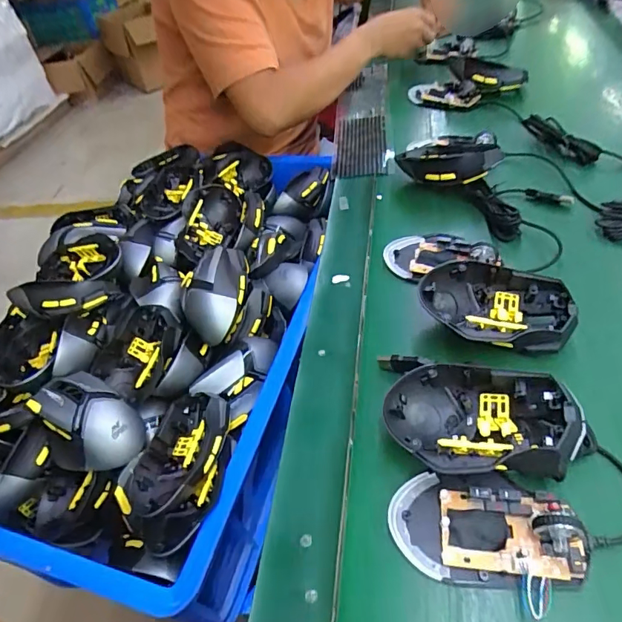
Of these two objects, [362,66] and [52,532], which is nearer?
[52,532]

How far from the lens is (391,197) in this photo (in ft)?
1.819

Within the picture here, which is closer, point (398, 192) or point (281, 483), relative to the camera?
point (281, 483)

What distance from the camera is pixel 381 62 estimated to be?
2.470 feet

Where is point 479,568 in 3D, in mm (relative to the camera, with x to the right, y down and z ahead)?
(99, 152, 273)

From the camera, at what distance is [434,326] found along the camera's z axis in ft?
1.319

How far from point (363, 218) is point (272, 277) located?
0.130 metres

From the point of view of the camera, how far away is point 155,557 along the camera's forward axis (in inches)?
14.91

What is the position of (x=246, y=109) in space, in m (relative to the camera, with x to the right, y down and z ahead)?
(-0.099, -0.306, 0.705)

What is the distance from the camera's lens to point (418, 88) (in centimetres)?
69.8

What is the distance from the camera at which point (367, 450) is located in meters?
0.347

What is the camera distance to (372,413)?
36.5 centimetres

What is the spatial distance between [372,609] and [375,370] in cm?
17.4

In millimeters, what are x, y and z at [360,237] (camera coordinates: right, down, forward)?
(52, -77, 489)

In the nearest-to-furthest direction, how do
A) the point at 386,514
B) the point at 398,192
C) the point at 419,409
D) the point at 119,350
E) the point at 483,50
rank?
the point at 386,514 → the point at 419,409 → the point at 119,350 → the point at 398,192 → the point at 483,50

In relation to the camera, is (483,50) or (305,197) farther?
(483,50)

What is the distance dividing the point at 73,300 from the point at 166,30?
463 mm

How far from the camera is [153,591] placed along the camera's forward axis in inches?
13.97

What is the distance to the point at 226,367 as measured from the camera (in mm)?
478

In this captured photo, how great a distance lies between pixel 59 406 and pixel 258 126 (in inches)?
21.30

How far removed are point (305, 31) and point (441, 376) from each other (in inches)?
25.64

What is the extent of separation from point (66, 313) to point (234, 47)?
0.401 metres

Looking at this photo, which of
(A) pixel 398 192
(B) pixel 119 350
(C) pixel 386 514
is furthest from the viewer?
(A) pixel 398 192
